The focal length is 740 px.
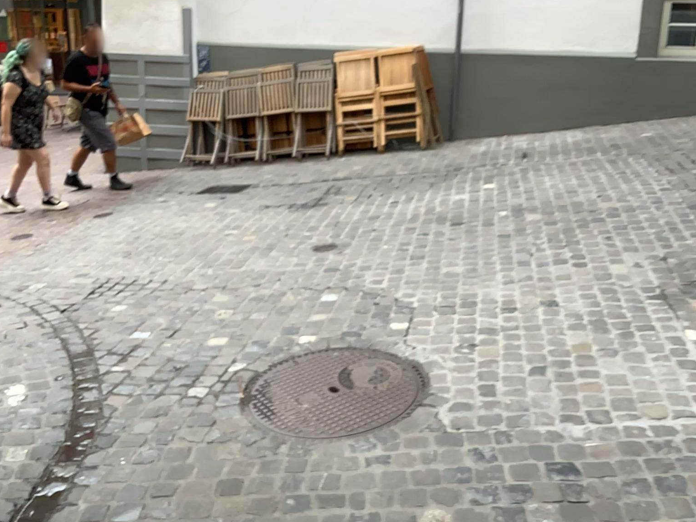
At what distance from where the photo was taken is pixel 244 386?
301cm

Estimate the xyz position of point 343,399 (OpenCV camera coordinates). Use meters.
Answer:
(-0.02, 0.53, 2.83)

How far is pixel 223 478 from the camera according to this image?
95.0 inches

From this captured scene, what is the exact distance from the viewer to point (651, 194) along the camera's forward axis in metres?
4.80

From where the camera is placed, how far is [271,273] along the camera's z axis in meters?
4.33

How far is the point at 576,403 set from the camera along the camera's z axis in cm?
265

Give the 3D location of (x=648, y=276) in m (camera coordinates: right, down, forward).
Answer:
(1.50, 0.08, 3.66)

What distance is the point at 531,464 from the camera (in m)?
2.34

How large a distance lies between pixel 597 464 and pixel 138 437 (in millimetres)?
1591

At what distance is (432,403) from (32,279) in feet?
9.67

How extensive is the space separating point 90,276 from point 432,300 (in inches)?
87.2

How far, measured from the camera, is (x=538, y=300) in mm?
3527

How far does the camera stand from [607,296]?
3.49 metres

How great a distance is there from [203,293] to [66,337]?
79 centimetres

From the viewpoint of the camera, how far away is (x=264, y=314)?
3.73 m

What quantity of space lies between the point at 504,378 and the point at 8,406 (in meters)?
1.93

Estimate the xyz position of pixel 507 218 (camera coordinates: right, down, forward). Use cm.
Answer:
(103, -28, 473)
